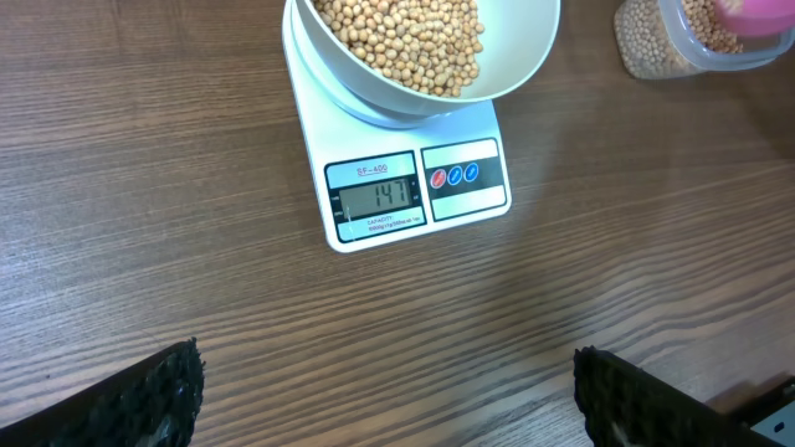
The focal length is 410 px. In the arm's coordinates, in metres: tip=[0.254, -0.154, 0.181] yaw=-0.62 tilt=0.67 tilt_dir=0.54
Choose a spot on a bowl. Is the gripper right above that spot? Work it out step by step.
Bowl: at (519, 20)
Where the gripper would land: (311, 313)
Offset right in the picture ≈ 0.124 m
Offset up in the picture ≈ 0.200 m
Picture right, in the arm's axes = (cos(yaw), sin(yaw)) = (cos(-0.62), sin(-0.62)) = (0.814, -0.581)
Picture up, in the arm's axes = (-sin(yaw), cos(yaw)) = (0.581, 0.814)
Move = offset right × picture right + offset up × picture up = 0.124 × (0.814, -0.581) + 0.200 × (0.581, 0.814) = (0.217, 0.091) m
New position = tip + move = (0.254, -0.154) + (0.217, 0.091) = (0.471, -0.063) m
Length of the move = √(0.217² + 0.091²) = 0.235 m
Lined up (within 0.02 m)? 0.235 ≥ 0.02, so no
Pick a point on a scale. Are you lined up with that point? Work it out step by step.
Scale: at (410, 171)
Where the gripper would land: (311, 313)
Offset right in the picture ≈ 0.065 m
Offset up in the picture ≈ 0.102 m
Picture right, in the arm's axes = (cos(yaw), sin(yaw)) = (cos(-0.62), sin(-0.62)) = (0.814, -0.581)
Picture up, in the arm's axes = (-sin(yaw), cos(yaw)) = (0.581, 0.814)
Move = offset right × picture right + offset up × picture up = 0.065 × (0.814, -0.581) + 0.102 × (0.581, 0.814) = (0.112, 0.045) m
New position = tip + move = (0.254, -0.154) + (0.112, 0.045) = (0.366, -0.109) m
Length of the move = √(0.112² + 0.045²) = 0.121 m
Lined up (within 0.02 m)? 0.121 ≥ 0.02, so no
